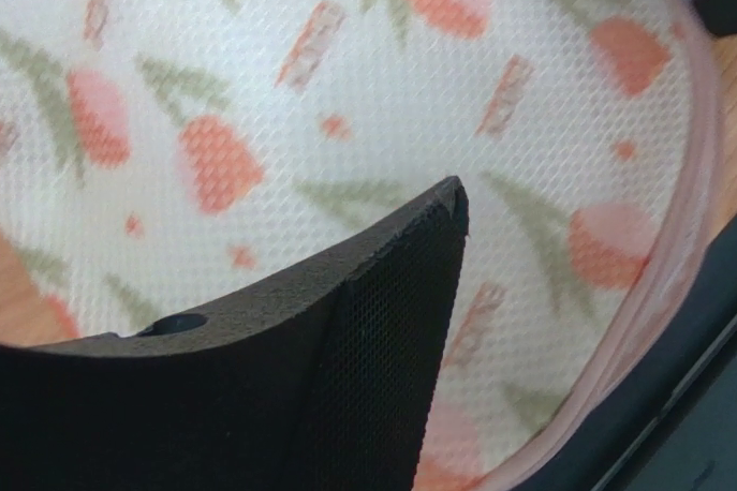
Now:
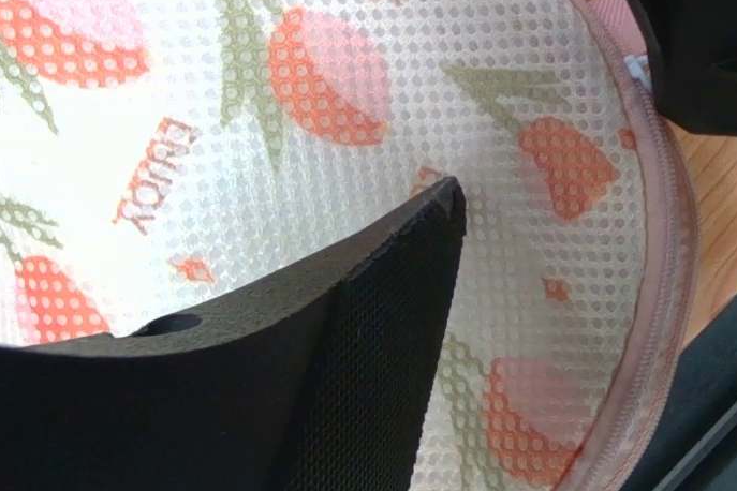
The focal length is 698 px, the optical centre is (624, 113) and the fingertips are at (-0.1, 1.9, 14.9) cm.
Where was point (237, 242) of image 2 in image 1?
[369, 105]
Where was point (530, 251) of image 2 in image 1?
[603, 122]
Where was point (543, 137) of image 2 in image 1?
[611, 33]
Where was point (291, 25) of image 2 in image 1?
out of view
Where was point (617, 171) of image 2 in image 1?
[670, 55]
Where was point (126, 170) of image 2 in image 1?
[289, 41]
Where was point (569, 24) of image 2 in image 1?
out of view
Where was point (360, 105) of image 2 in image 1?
[468, 3]
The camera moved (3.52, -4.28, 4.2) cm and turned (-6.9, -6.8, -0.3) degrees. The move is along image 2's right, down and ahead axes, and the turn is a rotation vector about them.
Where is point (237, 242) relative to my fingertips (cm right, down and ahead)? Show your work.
Match in image 1: (369, 105)
Lens distortion: small
Without the rotation = (369, 105) rotated by (6.9, 6.8, 0.3) degrees = (458, 21)
Shift in x = 458 − 237 = 221 px
Pixels from centre = 458 − 624 = -166 px
Depth = (focal length × move right − pixels from centre × move ahead) ÷ shift = (698 × 3.52 − (-166) × 4.2) ÷ 221 = (2456.96 − (-697.2)) ÷ 221 = 3154.16 ÷ 221 = 14.3 cm
Right of the camera = (x − centre x) × depth ÷ focal length = (237 − 624) × 14.3 ÷ 698 = -7.9 cm
Down from the camera = (y − centre y) × depth ÷ focal length = (242 − 113) × 14.3 ÷ 698 = 2.6 cm
Offset = (right, down, depth) − fingertips = (-7.9, 2.6, 14.3) − (-0.1, 1.9, 14.9) = (-7.8, 0.7, -0.6) cm
Is that point where the fingertips would close? no
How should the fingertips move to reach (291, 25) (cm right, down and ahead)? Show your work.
Match in image 1: out of view, so can't triangulate
Depth ≈ 14.2 cm
Right of the camera = (x − centre x) × depth ÷ focal length = (291 − 624) × 14.2 ÷ 698 = -6.8 cm
Down from the camera = (y − centre y) × depth ÷ focal length = (25 − 113) × 14.2 ÷ 698 = -1.8 cm
Offset = (right, down, depth) − fingertips = (-6.8, -1.8, 14.2) − (-0.1, 1.9, 14.9) = (-6.7, -3.7, -0.7) cm
Is that point where the fingertips would close? no
